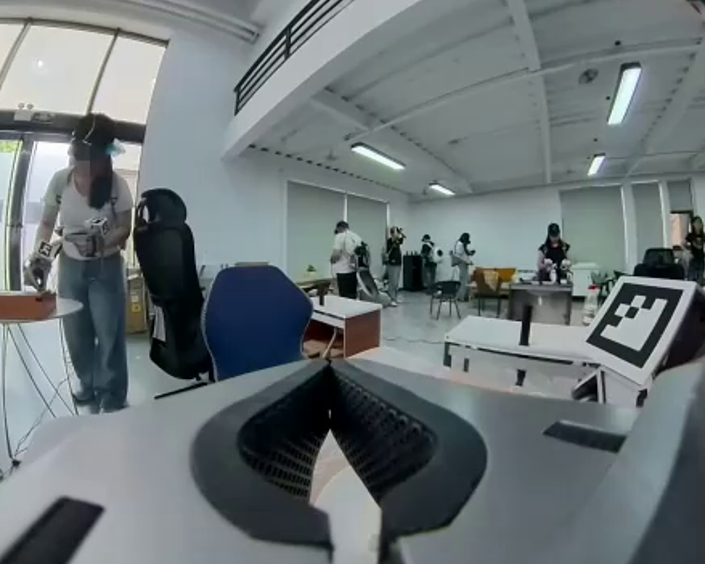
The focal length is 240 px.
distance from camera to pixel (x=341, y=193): 494.9 cm
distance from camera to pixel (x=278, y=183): 377.5 cm
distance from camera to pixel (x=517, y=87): 182.6 cm
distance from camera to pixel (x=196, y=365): 91.7 cm
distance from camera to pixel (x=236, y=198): 327.8 cm
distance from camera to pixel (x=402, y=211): 650.7 cm
